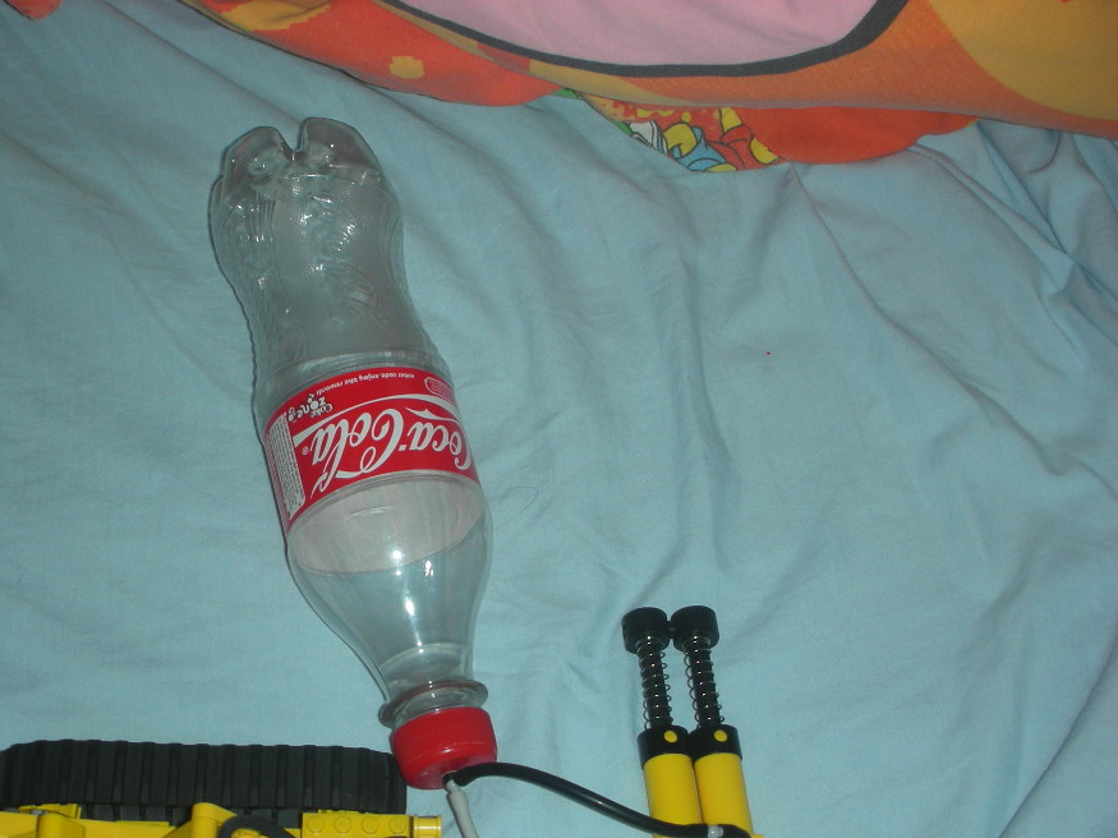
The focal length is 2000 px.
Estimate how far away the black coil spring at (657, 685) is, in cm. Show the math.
Edges: (650, 642), (659, 728)
Actual size ~ 2.7 cm
Size in pixels = sqrt((659 - 650)**2 + (728 - 642)**2) = 86 px
Depth = focal length * actual size / size in pixels = 2000 * 2.7 / 86 = 62.8 cm
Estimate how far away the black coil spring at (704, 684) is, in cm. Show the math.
Edges: (694, 636), (712, 733)
Actual size ~ 3.2 cm
Size in pixels = sqrt((712 - 694)**2 + (733 - 636)**2) = 99 px
Depth = focal length * actual size / size in pixels = 2000 * 3.2 / 99 = 64.6 cm
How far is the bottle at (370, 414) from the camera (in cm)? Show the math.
Edges: (273, 126), (428, 789)
Actual size ~ 21.8 cm
Size in pixels = sqrt((428 - 273)**2 + (789 - 126)**2) = 681 px
Depth = focal length * actual size / size in pixels = 2000 * 21.8 / 681 = 64.0 cm
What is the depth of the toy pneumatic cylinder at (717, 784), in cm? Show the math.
Edges: (722, 724), (739, 828)
Actual size ~ 3.3 cm
Size in pixels = sqrt((739 - 722)**2 + (828 - 724)**2) = 105 px
Depth = focal length * actual size / size in pixels = 2000 * 3.3 / 105 = 62.9 cm
